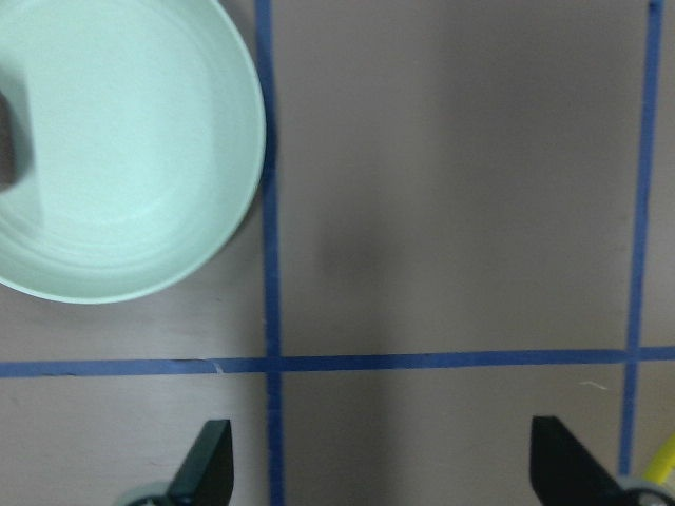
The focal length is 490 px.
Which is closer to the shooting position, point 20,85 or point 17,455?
point 20,85

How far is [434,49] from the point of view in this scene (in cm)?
28.9

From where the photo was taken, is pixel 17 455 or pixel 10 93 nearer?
pixel 10 93

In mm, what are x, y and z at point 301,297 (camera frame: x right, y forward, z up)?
(-26, 304, -28)

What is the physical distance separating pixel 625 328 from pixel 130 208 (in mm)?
320

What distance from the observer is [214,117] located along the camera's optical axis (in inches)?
11.20

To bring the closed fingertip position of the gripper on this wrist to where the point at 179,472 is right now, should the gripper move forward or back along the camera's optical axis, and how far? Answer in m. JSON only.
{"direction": "back", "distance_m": 0.044}

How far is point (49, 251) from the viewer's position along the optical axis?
28.1 centimetres

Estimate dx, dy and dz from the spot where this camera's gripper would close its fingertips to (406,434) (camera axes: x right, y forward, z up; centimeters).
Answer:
(3.0, 15.8, -6.1)

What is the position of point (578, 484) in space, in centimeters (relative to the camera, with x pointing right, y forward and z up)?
(5.7, 11.6, -5.6)

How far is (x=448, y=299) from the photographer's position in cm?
30.8

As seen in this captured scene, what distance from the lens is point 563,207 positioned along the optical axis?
304 millimetres

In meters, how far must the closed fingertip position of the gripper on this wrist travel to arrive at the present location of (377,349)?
0.15

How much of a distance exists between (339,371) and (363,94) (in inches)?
6.77

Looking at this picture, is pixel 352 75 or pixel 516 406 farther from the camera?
pixel 516 406

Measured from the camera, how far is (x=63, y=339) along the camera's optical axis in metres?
0.30

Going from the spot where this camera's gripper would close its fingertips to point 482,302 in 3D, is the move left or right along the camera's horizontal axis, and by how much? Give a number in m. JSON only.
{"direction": "right", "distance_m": 0.077}

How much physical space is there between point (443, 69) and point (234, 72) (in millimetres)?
123

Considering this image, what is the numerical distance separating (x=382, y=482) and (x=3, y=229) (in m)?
0.28

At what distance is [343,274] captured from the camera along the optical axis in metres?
0.30

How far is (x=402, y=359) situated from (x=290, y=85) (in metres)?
0.18

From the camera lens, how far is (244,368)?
30.8 centimetres

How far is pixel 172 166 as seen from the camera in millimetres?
288

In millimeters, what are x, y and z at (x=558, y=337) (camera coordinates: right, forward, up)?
(140, 315, -55)
